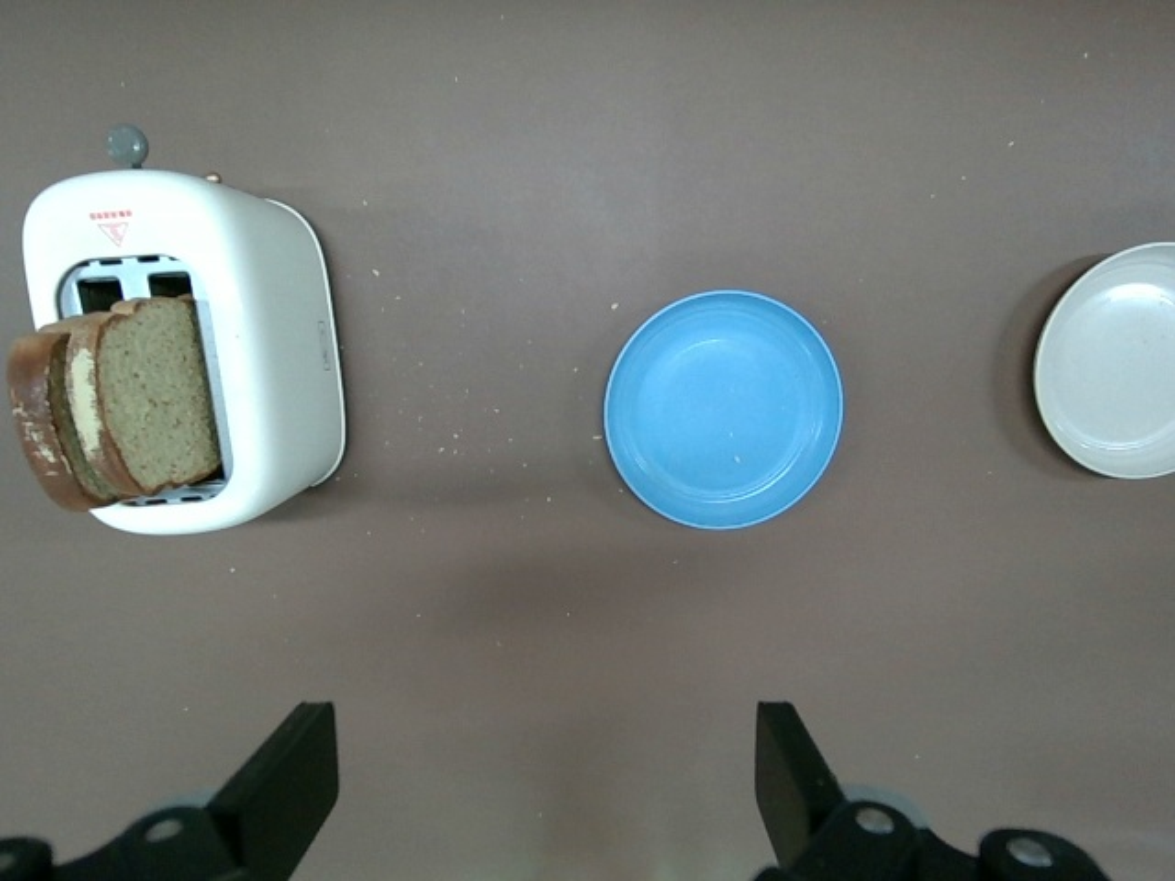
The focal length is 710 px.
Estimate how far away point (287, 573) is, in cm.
62.2
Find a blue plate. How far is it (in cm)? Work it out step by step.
Location: (724, 402)
Edge pixels: (604, 409), (841, 409)
Apparent size = 841 - 604 = 237 px
Physical size ≈ 19.8 cm
Depth = focal length · physical size / apparent size = 710 · 19.8 / 237 = 59.3 cm
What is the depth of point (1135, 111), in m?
0.576
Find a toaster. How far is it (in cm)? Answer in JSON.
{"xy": [123, 234], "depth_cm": 41.3}
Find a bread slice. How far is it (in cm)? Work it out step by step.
Location: (136, 371)
Edge pixels: (121, 302), (159, 491)
Apparent size = √((159 - 121)² + (491 - 302)²) = 193 px
Physical size ≈ 10.6 cm
Depth = focal length · physical size / apparent size = 710 · 10.6 / 193 = 39.0 cm
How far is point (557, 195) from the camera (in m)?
0.572
